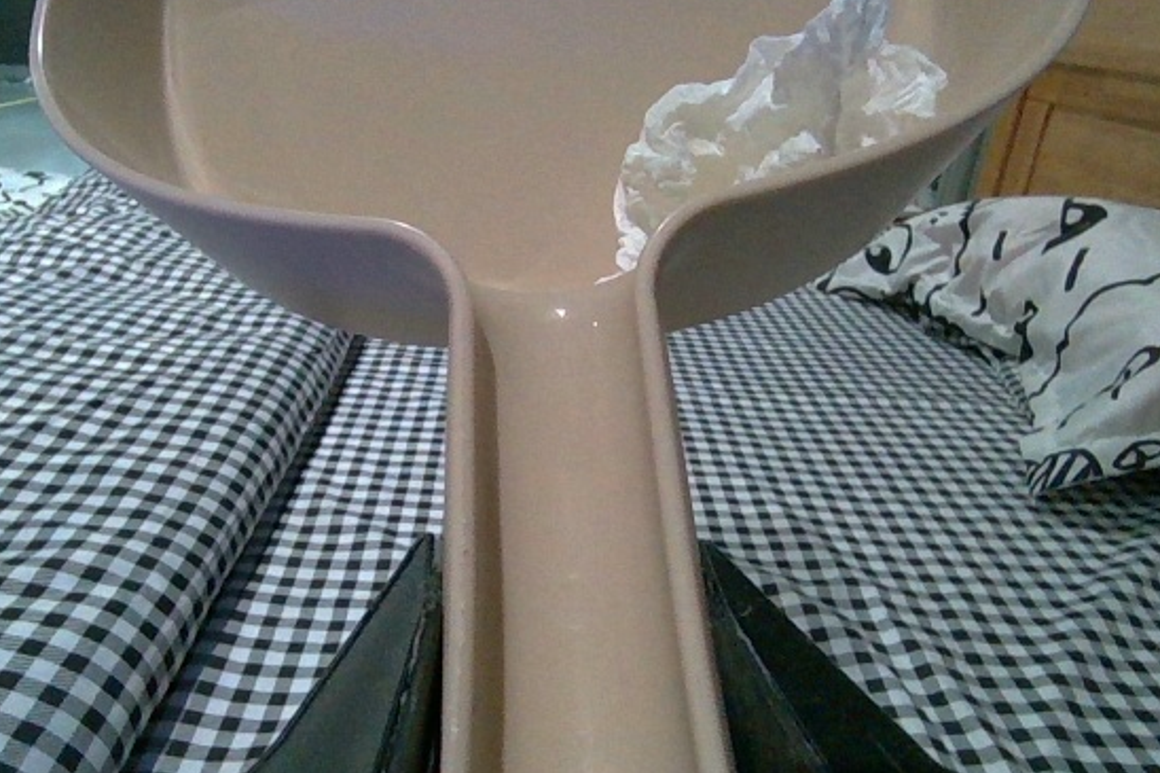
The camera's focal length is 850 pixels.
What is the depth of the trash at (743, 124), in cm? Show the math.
Real span ≈ 6.8 cm
Edge pixels: (615, 193), (897, 43)
Span in pixels = sqrt((897 - 615)^2 + (193 - 43)^2) = 319 px
Depth = focal length * real span / span in pixels = 850 * 6.8 / 319 = 18.1 cm
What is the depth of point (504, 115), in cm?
19.5
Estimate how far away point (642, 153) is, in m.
0.179
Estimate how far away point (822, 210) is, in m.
0.117
